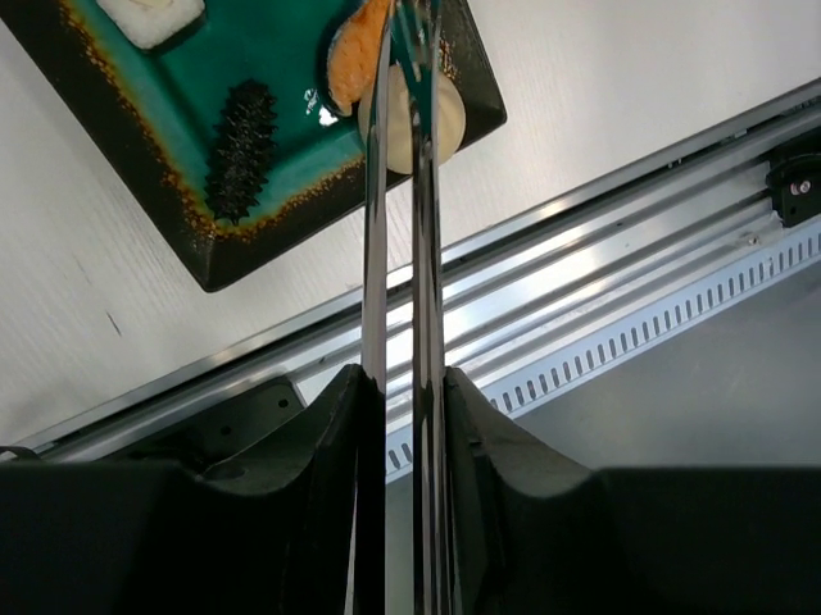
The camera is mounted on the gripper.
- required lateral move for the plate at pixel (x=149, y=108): left
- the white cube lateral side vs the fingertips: left
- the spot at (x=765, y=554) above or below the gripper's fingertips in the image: below
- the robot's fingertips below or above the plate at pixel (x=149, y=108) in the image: below
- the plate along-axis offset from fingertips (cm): 16
